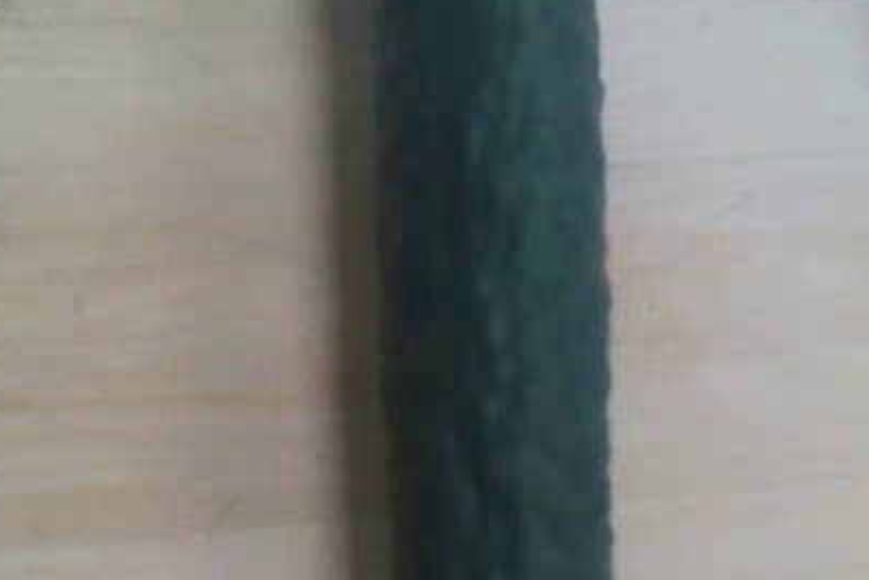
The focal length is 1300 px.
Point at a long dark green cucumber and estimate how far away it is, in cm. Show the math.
Location: (487, 85)
Edges: (390, 418), (606, 409)
Span in the image = √((606 − 390)² + (418 − 409)²) = 216 px
Physical span ≈ 3.3 cm
Depth = focal length × physical span ÷ span in the image = 1300 × 3.3 ÷ 216 = 19.9 cm
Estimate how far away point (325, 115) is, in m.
0.236
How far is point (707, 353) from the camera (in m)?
0.235
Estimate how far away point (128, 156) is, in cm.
23.0
